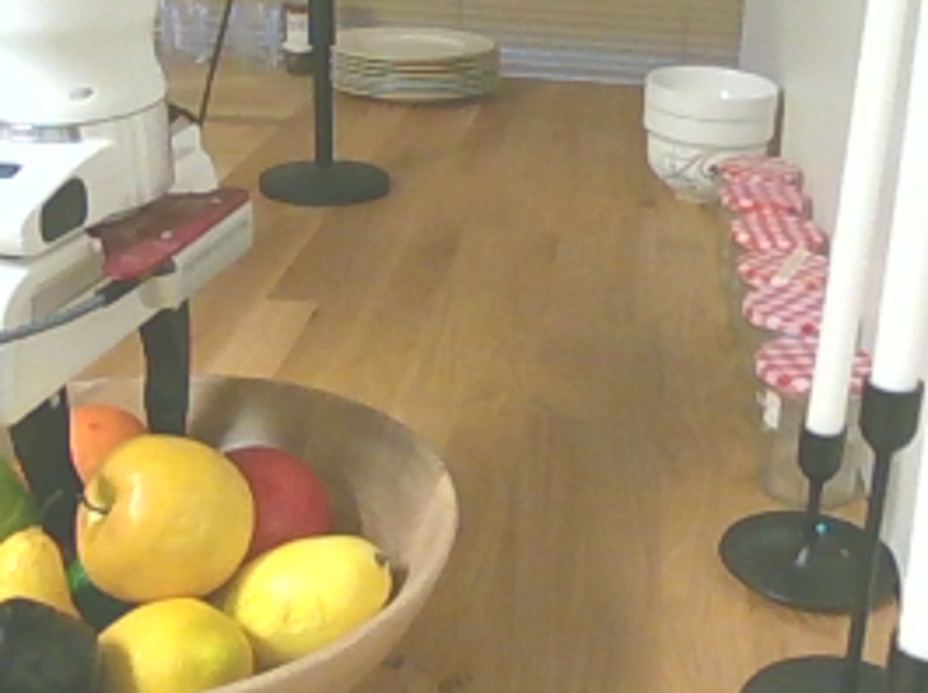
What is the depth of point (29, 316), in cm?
60.7
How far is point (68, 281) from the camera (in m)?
0.633
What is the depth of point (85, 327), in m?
0.647
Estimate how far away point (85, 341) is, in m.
0.648
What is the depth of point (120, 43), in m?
0.605
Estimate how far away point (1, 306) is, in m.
0.579
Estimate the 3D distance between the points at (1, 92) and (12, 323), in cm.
10.1
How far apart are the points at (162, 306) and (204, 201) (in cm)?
6.0
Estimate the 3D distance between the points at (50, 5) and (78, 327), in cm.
15.3
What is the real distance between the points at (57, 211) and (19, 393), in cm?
8.5
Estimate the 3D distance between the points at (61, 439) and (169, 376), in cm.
9.2
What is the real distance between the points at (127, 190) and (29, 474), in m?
0.154
